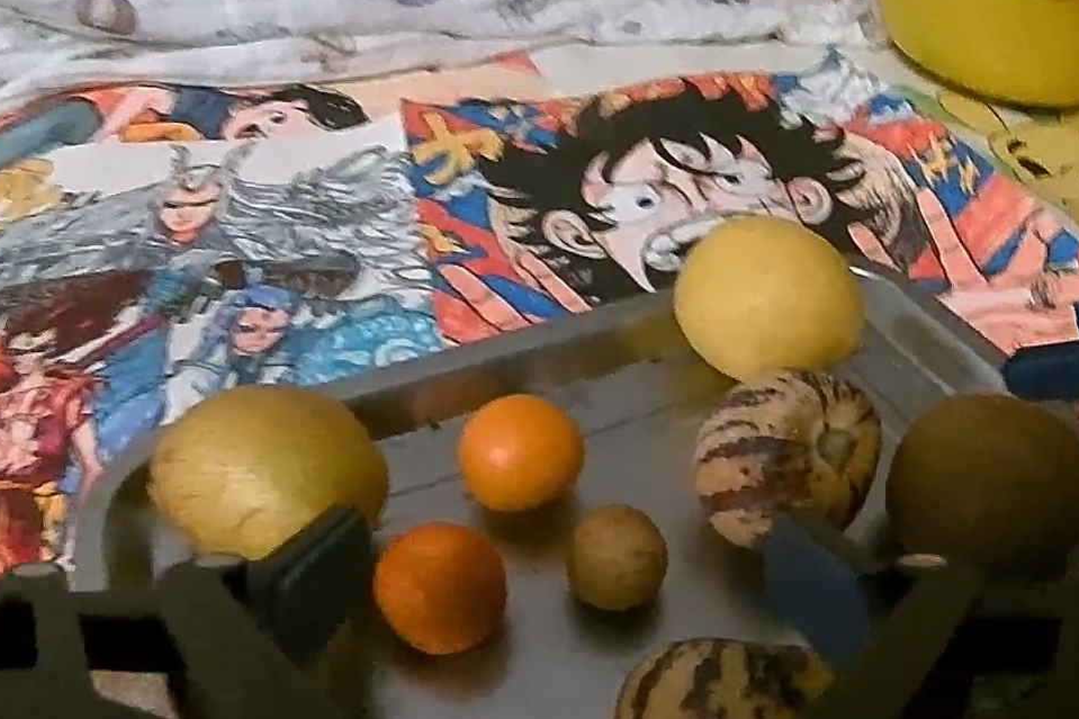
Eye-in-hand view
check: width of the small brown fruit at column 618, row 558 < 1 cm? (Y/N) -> N
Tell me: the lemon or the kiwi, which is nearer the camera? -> The kiwi
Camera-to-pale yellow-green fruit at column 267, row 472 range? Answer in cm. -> About 19.2 cm
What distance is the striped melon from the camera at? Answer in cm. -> About 20.1 cm
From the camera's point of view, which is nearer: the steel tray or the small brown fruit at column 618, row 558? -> The small brown fruit
